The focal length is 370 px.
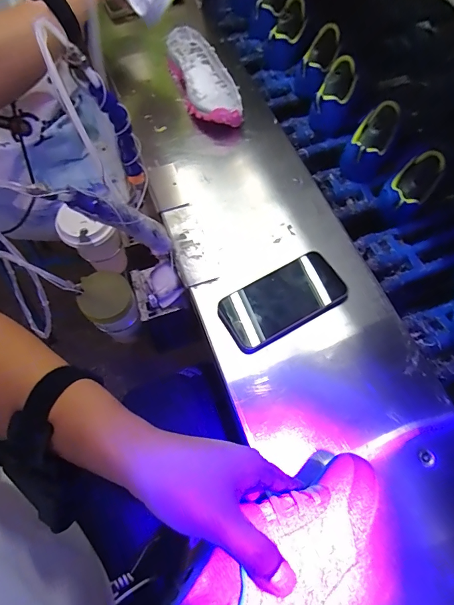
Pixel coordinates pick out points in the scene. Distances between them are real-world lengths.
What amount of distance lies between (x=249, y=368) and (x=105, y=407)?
0.372 metres

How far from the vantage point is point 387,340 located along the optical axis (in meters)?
0.481

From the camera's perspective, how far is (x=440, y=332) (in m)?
0.513

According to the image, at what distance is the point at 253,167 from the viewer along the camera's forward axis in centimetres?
59.3

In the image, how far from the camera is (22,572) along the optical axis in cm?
27.7

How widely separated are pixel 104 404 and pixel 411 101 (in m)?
0.938

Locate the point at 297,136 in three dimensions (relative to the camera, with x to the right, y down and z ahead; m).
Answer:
(0.129, -0.304, 0.687)

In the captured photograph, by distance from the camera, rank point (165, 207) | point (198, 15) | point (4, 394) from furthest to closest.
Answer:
point (198, 15) > point (165, 207) > point (4, 394)

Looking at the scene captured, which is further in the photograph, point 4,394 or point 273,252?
point 273,252

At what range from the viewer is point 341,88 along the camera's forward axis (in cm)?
63.1

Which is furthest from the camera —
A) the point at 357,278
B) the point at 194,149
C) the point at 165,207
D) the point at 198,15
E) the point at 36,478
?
the point at 198,15

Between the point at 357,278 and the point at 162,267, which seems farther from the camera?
the point at 162,267

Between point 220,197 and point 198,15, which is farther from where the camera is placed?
point 198,15

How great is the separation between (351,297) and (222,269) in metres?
0.177

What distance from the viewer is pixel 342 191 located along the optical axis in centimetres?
62.4

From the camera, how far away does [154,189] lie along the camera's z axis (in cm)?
57.1

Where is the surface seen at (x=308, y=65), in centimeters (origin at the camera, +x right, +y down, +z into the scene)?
(14.8, -42.9, 68.2)

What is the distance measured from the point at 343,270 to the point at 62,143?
56.4 centimetres

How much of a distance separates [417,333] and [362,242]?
16.2cm

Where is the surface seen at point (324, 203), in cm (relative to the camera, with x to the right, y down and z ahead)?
(15.0, -15.2, 57.2)

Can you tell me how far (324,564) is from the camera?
245mm

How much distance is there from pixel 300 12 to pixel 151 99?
0.334 m

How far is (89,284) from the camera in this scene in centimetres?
52.4
